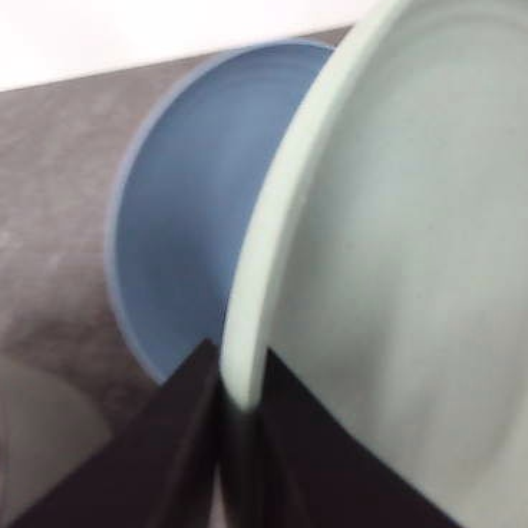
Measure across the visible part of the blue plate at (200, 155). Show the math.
Actual size ≈ 16.0 cm
Edges: (133, 352), (250, 47)
Apparent size = √((250 - 133)² + (352 - 47)²) = 327 px
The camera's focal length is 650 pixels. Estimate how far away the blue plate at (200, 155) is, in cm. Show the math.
Depth = focal length · actual size / apparent size = 650 · 16.0 / 327 = 31.8 cm
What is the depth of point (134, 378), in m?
0.469
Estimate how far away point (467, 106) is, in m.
0.152
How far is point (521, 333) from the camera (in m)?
0.184
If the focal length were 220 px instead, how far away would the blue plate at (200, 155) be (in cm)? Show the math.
Depth = focal length · actual size / apparent size = 220 · 16.0 / 327 = 10.8 cm
